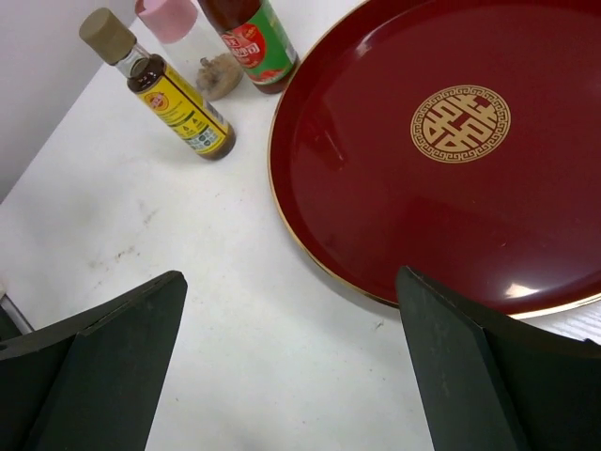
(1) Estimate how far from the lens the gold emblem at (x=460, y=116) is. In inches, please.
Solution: 11.0in, roughly.
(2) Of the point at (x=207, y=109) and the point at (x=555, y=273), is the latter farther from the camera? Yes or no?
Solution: no
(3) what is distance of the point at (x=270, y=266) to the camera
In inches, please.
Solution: It's 11.9in away.
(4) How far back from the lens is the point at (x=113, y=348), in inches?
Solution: Approximately 3.7in.
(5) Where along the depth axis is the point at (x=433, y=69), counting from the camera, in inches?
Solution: The camera is 12.1in from the point at (x=433, y=69).
